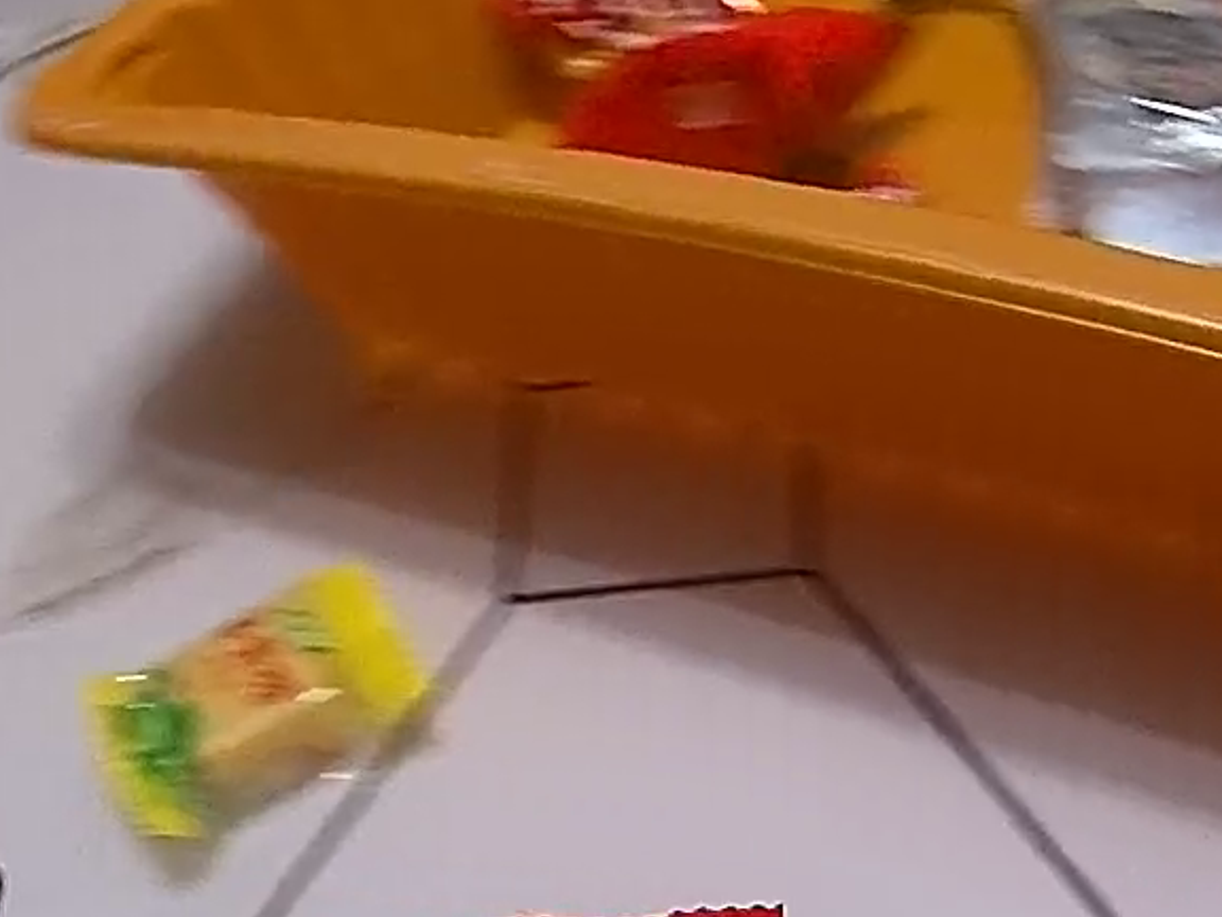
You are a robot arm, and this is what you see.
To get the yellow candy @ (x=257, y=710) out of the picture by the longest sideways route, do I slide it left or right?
Right.
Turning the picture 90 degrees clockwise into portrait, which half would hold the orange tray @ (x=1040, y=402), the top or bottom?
Bottom.
